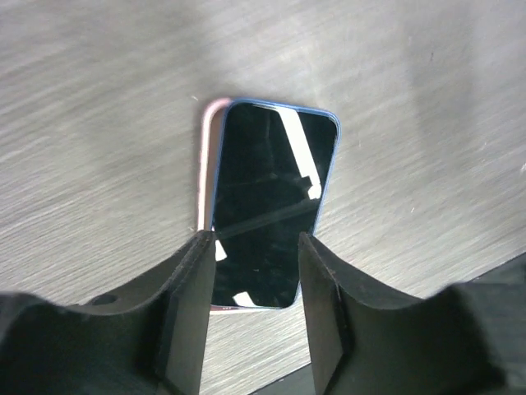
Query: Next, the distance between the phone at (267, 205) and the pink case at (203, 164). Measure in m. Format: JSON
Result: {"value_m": 0.049}
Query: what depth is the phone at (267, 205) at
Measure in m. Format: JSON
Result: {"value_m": 0.216}
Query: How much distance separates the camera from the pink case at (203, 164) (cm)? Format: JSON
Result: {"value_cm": 20.3}
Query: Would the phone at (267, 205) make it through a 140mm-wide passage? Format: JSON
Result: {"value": true}
